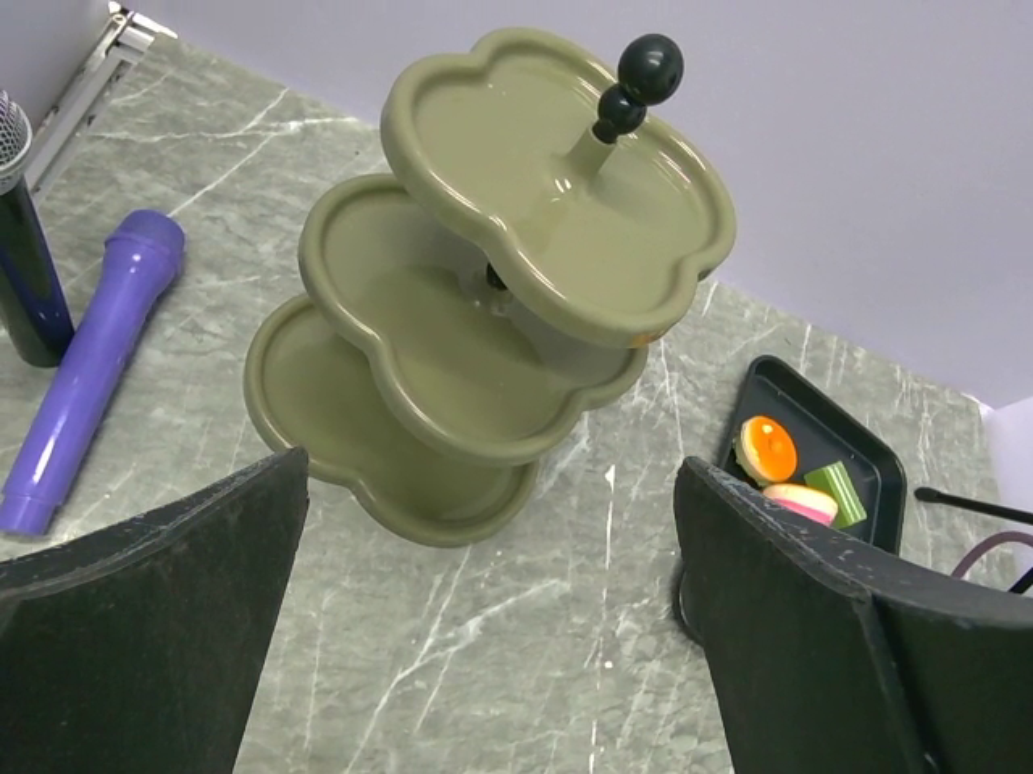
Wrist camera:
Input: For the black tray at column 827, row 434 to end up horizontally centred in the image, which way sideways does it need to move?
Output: Left.
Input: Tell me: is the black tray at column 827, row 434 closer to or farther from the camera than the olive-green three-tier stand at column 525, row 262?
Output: Farther.
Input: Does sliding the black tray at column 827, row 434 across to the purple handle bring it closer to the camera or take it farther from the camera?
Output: Closer.
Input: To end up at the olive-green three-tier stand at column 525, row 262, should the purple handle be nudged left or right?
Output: Right.
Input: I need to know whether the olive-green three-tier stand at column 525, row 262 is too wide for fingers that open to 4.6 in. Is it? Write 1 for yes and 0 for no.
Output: 1
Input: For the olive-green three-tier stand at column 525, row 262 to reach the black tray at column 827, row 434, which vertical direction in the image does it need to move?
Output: Down.
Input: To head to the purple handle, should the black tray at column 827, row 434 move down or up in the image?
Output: Up.
